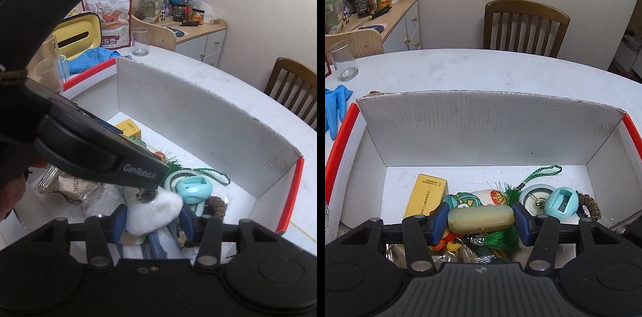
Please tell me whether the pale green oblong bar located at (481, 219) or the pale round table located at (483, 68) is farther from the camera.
the pale round table
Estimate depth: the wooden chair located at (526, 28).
894 mm
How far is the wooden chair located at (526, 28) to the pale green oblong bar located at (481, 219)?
1077 mm
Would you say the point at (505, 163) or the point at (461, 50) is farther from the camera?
the point at (461, 50)
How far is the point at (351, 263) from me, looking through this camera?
51 mm
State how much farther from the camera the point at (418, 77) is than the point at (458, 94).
180 mm
